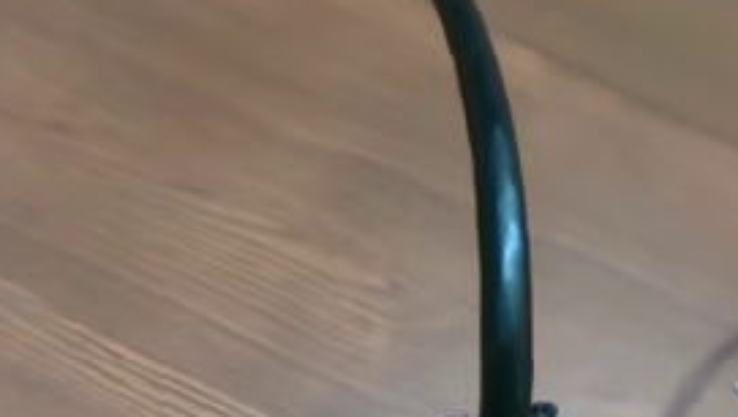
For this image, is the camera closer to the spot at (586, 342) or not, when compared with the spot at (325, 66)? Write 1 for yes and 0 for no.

1

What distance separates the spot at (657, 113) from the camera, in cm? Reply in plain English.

From the viewpoint of this photo, the spot at (657, 113) is 74.0 centimetres away.

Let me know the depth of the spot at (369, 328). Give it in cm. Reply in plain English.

From the viewpoint of this photo, the spot at (369, 328) is 63.3 centimetres away.

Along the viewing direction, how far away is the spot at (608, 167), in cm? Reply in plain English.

The camera is separated from the spot at (608, 167) by 71.0 centimetres.

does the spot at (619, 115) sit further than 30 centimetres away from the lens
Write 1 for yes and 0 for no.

1

